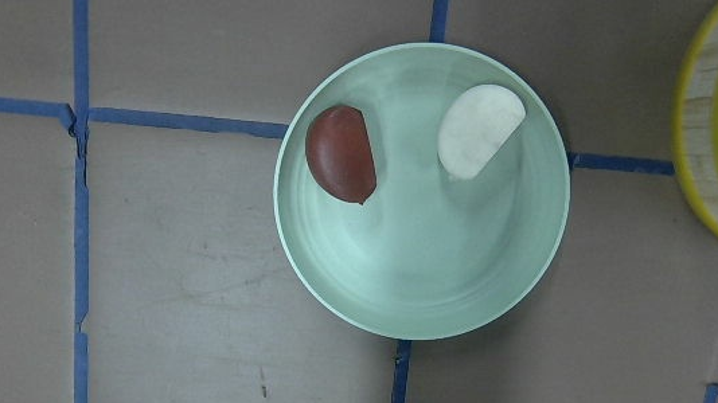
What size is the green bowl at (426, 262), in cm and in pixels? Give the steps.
Physical size ≈ 19.9 cm
Edges: (422, 43), (422, 339)
Size in pixels = 339 - 43 = 296 px
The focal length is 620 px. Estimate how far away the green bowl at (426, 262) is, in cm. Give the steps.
Distance = focal length * physical size / size in pixels = 620 * 19.9 / 296 = 41.7 cm
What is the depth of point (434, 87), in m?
0.422
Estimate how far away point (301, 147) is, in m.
0.422
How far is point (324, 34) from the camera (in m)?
0.421
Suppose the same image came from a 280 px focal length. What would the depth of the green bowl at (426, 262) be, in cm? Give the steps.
Distance = focal length * physical size / size in pixels = 280 * 19.9 / 296 = 18.8 cm
